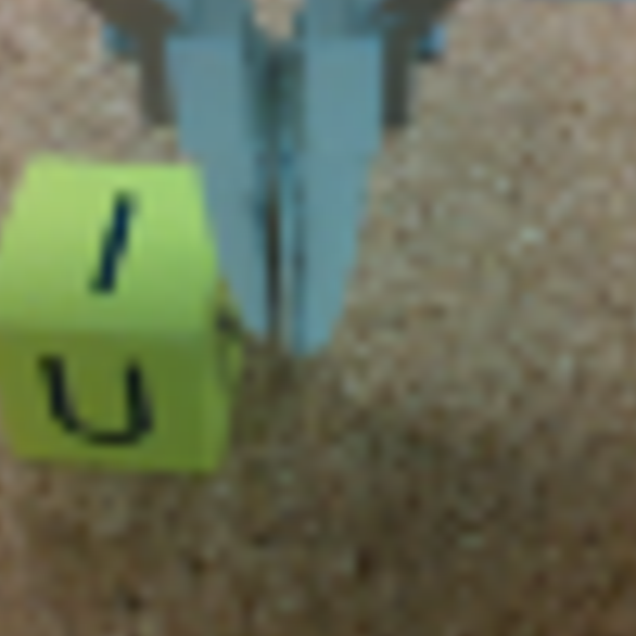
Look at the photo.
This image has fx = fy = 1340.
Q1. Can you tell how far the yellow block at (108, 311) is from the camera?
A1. 0.187 m from the camera.

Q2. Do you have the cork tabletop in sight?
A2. Yep

